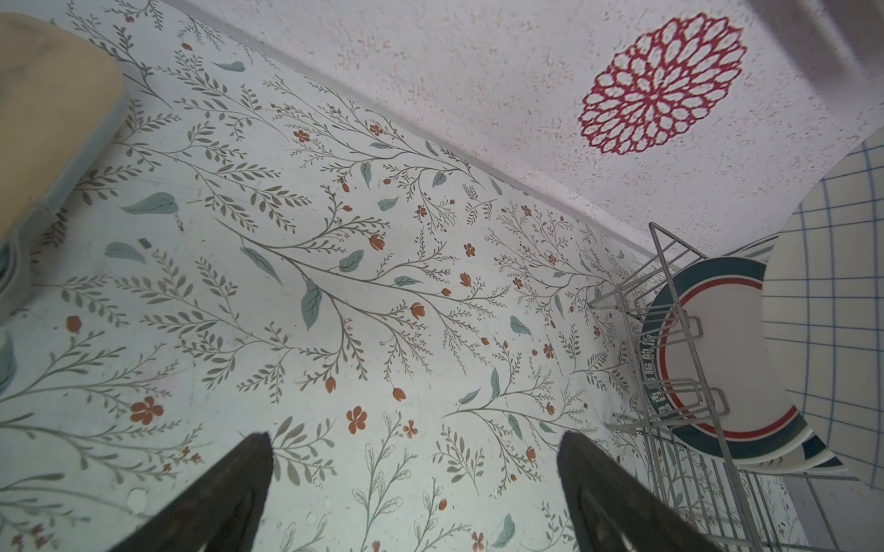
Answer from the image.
The gripper tips — how far from the plate at x=765, y=428? (Unit: centimetres)
Answer:
37.1 centimeters
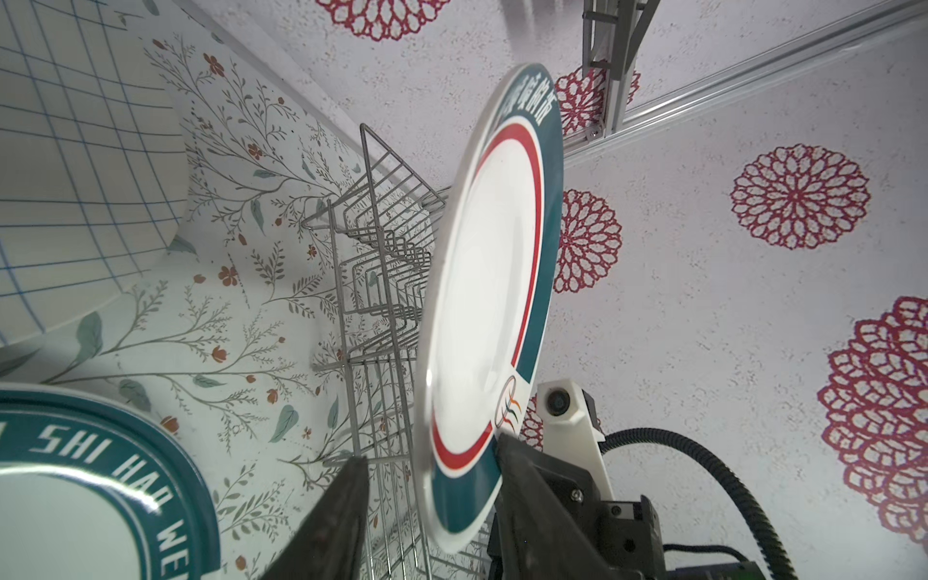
The gripper tips — how far from the plate at x=491, y=274? (Unit: centimetres)
Answer:
8.4 centimeters
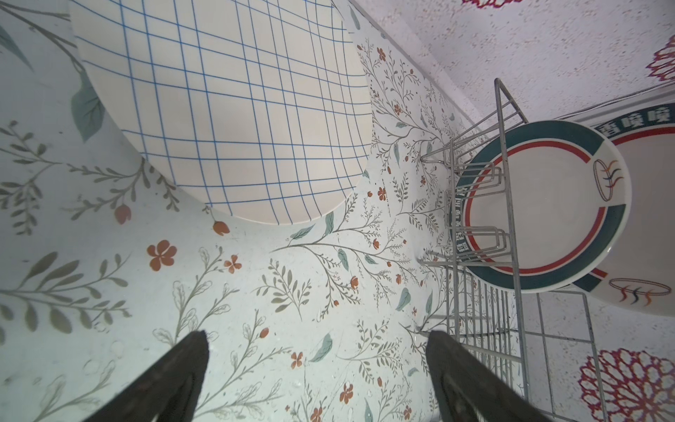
The gripper tips — how far from the plate at x=230, y=85? (Unit: centimetres)
Answer:
18.1 centimeters
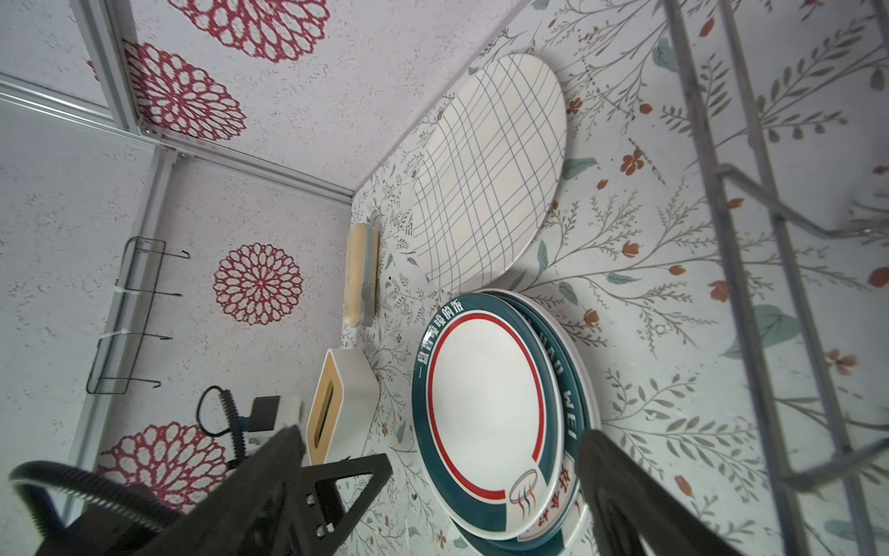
The gripper tips — how far from the plate at x=489, y=427? (Unit: centimetres)
Answer:
22.9 centimeters
